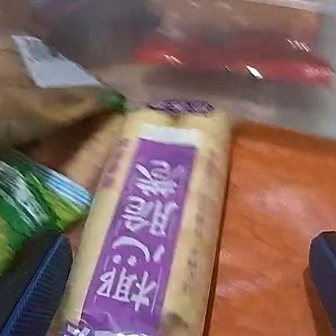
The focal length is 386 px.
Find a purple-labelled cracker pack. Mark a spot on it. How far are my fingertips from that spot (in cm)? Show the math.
Where the fingertips would meet: at (192, 249), depth ≈ 12.9 cm
Purple-labelled cracker pack: at (148, 259), depth ≈ 10.9 cm
Ahead = object depth − fingertip depth = 10.9 − 12.9 = -2.0 cm
Right of the fingertips ≈ -1.3 cm
Down from the fingertips ≈ -0.2 cm
Straight-line distance = √(ahead² + right² + down²) = √((-2.0)² + (-1.3)² + (-0.2)²) = 2.4 cm
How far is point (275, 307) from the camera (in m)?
0.12
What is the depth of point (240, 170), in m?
0.16
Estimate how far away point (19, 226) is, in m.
0.12
